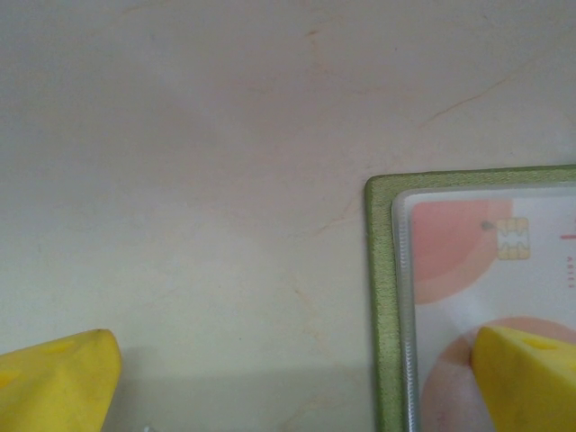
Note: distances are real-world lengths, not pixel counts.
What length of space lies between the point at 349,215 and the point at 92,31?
10.1 cm

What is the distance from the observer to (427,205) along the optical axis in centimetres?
10.3

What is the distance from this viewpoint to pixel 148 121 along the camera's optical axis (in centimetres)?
11.0

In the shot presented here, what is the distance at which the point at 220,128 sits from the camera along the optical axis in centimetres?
10.9

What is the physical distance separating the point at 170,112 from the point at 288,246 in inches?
2.17

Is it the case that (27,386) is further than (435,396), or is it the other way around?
(435,396)

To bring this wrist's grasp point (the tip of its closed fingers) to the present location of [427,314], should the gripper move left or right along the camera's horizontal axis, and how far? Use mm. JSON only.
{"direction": "right", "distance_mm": 38}

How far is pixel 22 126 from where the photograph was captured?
11.2 centimetres

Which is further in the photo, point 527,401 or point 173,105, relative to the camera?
point 173,105

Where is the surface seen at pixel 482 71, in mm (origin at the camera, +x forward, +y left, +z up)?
(105, -58, 43)

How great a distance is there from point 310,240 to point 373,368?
0.135 feet

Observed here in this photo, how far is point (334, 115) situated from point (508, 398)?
8.5 centimetres

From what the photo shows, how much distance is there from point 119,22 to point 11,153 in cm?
5.4

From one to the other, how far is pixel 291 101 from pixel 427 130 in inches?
1.64

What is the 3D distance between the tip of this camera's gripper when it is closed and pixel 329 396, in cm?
2.2

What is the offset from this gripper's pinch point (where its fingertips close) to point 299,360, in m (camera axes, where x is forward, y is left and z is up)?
(0.010, -0.002, -0.008)

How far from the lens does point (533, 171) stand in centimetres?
10.2

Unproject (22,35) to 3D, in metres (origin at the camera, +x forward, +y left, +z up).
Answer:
(0.114, 0.086, 0.058)

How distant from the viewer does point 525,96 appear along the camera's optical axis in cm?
10.4

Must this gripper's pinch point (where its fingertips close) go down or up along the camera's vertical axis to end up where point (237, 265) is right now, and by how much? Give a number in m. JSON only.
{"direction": "up", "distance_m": 0.020}

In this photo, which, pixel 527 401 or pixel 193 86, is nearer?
pixel 527 401

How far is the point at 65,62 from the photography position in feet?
0.37

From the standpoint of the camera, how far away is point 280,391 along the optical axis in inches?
4.06

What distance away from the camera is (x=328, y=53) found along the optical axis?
0.355 feet

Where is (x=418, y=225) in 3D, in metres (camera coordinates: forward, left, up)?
(0.102, -0.038, -0.003)
